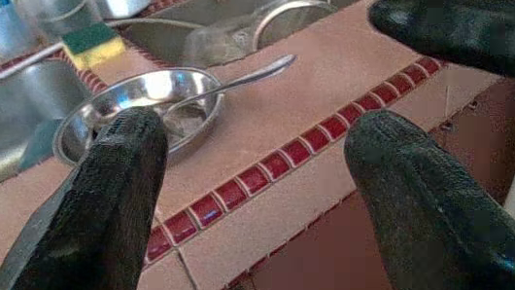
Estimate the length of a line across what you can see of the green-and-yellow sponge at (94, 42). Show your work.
Actual span ≈ 6.9 cm
Edge pixels: (68, 55), (116, 33)
Span in the image = sqrt((116 - 68)^2 + (55 - 33)^2) = 53 px
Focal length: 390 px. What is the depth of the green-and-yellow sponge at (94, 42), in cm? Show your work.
Distance from the camera = focal length * actual span / span in the image = 390 * 6.9 / 53 = 50.8 cm
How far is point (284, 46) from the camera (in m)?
0.43
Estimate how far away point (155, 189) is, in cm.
9.4
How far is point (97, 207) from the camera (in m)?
0.07
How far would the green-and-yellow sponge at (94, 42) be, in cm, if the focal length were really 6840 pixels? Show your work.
Distance from the camera = focal length * actual span / span in the image = 6840 * 6.9 / 53 = 890.5 cm
